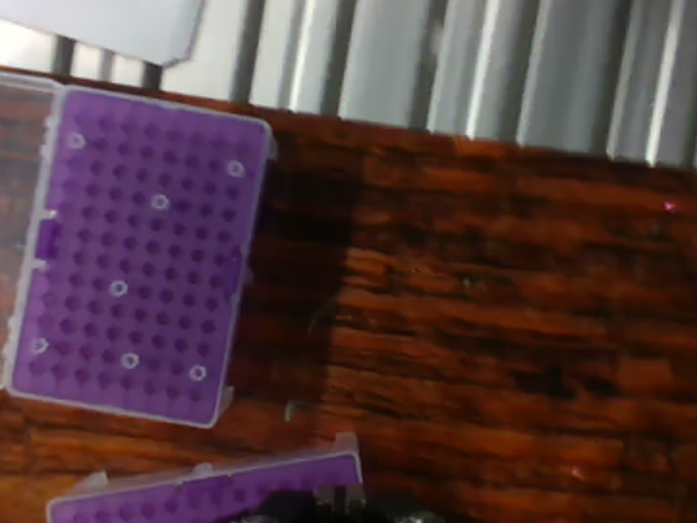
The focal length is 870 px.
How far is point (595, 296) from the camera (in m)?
0.382
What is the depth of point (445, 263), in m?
0.383
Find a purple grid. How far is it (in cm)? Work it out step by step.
Position in the image: (134, 290)
Opposite edges: (112, 410), (169, 107)
Apparent size = √((169 - 112)² + (410 - 107)²) = 308 px
Physical size ≈ 12.0 cm
Distance from the camera = focal length · physical size / apparent size = 870 · 12.0 / 308 = 33.9 cm
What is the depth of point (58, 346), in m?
0.339
